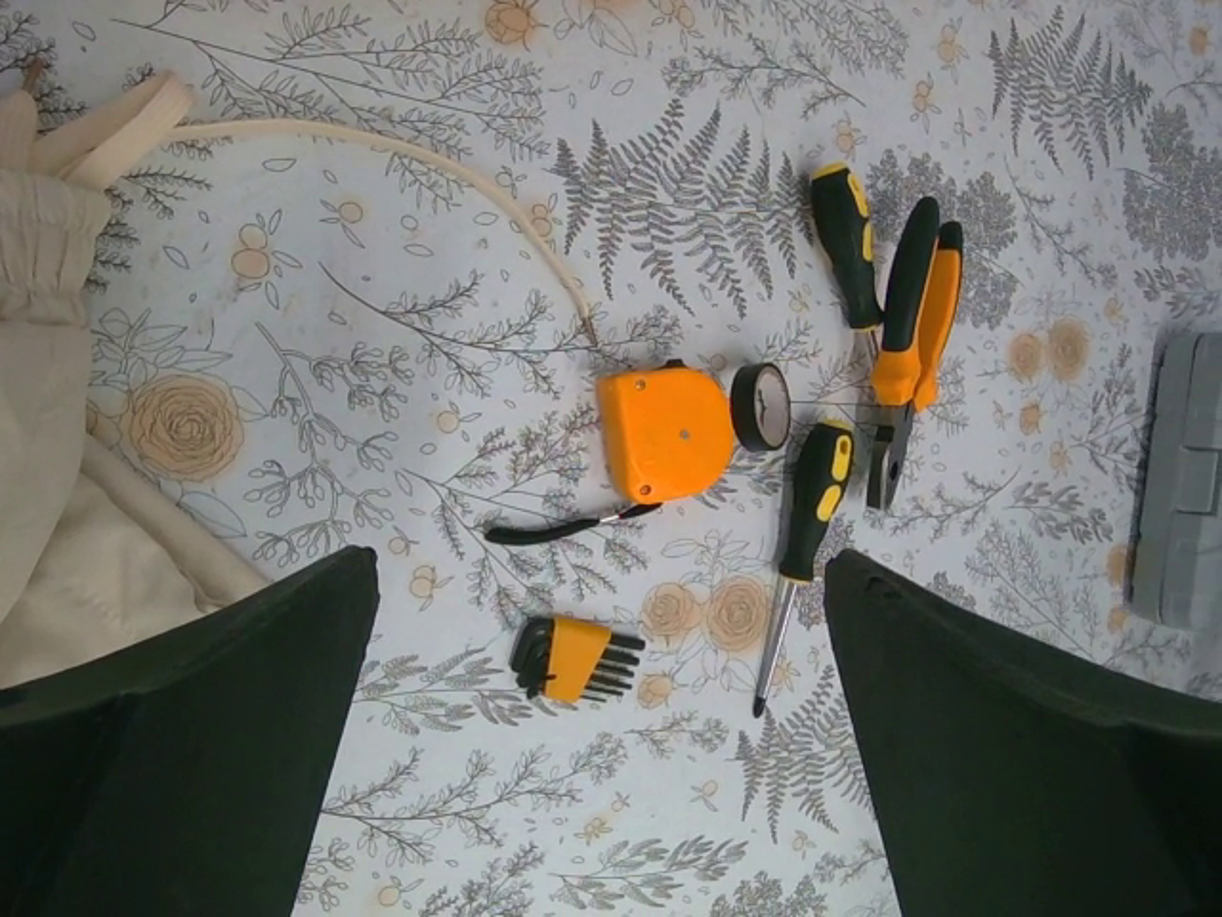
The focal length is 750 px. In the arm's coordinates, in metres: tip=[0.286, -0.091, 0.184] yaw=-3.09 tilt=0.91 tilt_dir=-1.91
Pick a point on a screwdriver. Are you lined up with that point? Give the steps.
Screwdriver: pixel (825, 459)
Spot straight below the gripper: (419, 490)
Offset right in the image ≈ 0.192 m
Offset up in the image ≈ 0.009 m
Image right, in the arm's axes = (cos(yaw), sin(yaw)) = (cos(-3.09), sin(-3.09)) = (-0.999, -0.052)
Image up, in the arm's axes = (-sin(yaw), cos(yaw)) = (0.052, -0.999)
Move = offset right * image right + offset up * image up = 0.192 * (-0.999, -0.052) + 0.009 * (0.052, -0.999) = (-0.191, -0.019) m
New position = tip + move = (0.286, -0.091) + (-0.191, -0.019) = (0.095, -0.110) m
Distance to move = sqrt((-0.191)^2 + (-0.019)^2) = 0.192 m
Lined up (within 0.02 m)? 0.192 >= 0.02, so no
